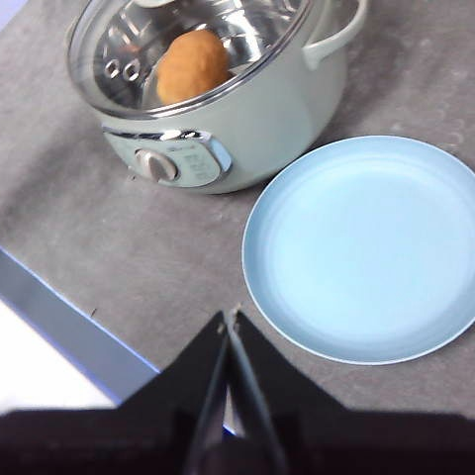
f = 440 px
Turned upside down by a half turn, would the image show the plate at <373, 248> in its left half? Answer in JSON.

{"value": "yes"}

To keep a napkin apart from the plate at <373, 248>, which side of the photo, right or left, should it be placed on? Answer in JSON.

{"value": "left"}

